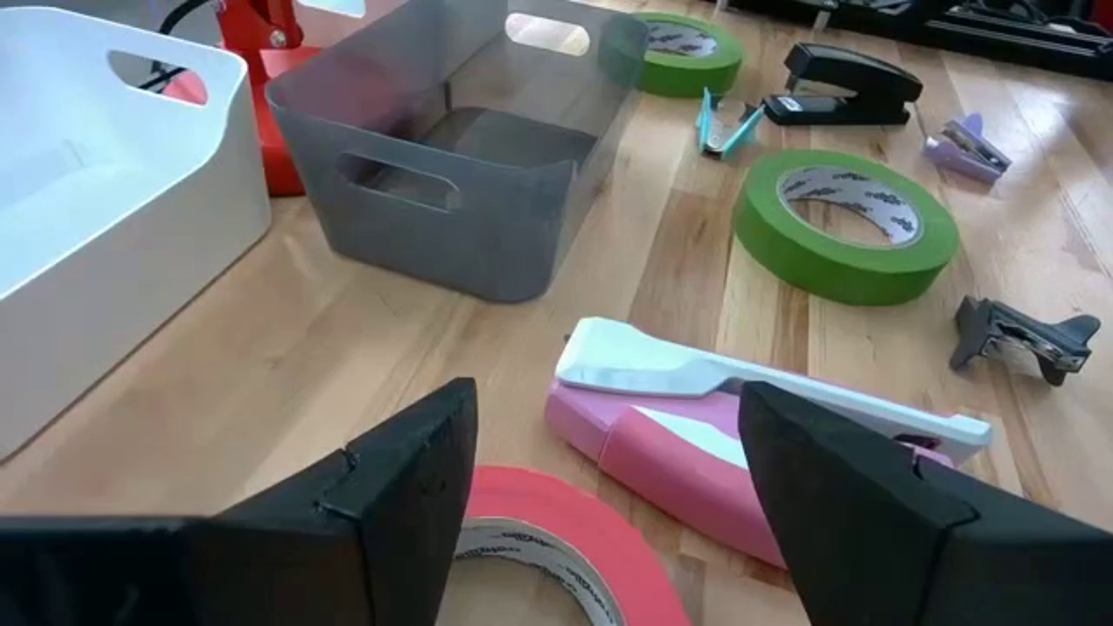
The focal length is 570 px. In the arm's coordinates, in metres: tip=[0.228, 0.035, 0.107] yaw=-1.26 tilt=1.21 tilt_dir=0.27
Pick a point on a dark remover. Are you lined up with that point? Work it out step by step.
Dark remover: at (1026, 339)
Spot straight below the gripper: below the image
Gap right in the image ≈ 0.232 m
Gap up in the image ≈ 0.133 m
Image right, in the arm's axes = (cos(yaw), sin(yaw)) = (cos(-1.26), sin(-1.26)) = (0.306, -0.952)
Image up, in the arm's axes = (-sin(yaw), cos(yaw)) = (0.952, 0.306)
Move = gap right × image right + gap up × image up = 0.232 × (0.306, -0.952) + 0.133 × (0.952, 0.306) = (0.198, -0.180) m
New position = tip + move = (0.228, 0.035) + (0.198, -0.180) = (0.426, -0.145) m
Length of the move = √(0.198² + (-0.180)²) = 0.268 m
Lined up (within 0.02 m)? 0.268 ≥ 0.02, so no
